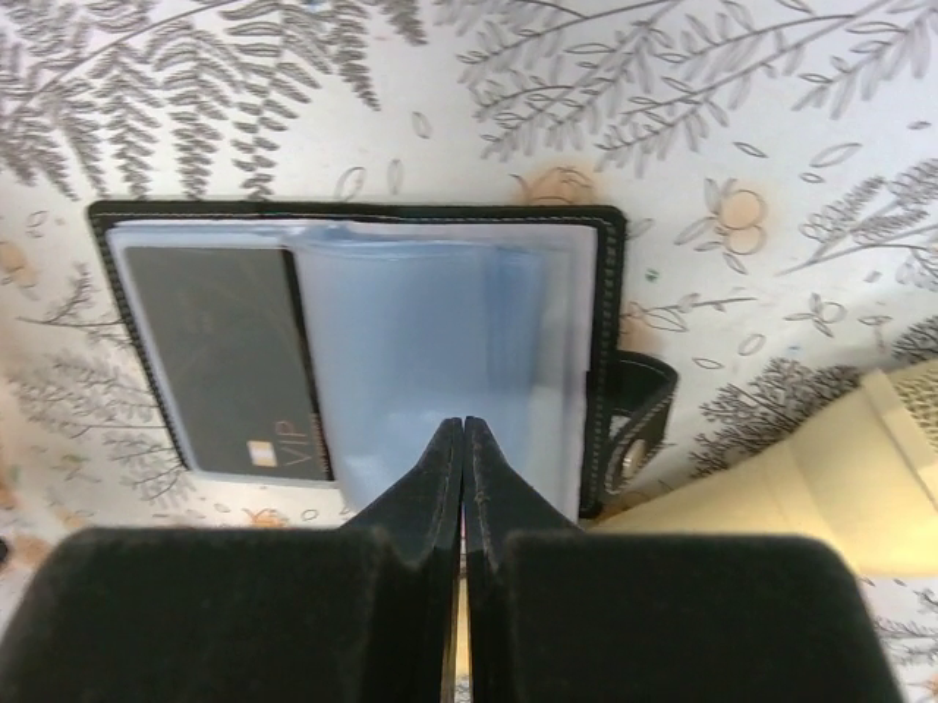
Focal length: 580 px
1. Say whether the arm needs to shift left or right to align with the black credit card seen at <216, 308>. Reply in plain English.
The lateral correction needed for the black credit card seen at <216, 308> is to the left.
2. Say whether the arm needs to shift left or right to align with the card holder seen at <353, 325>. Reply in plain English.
The lateral correction needed for the card holder seen at <353, 325> is to the left.
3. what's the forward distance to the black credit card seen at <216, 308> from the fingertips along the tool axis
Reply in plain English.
Measured along the approach axis, the fingertips are short of the black credit card seen at <216, 308> by 1.6 inches.
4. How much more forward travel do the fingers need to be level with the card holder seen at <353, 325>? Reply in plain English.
The remaining forward travel before the fingers are even with the card holder seen at <353, 325> is 1.3 inches.
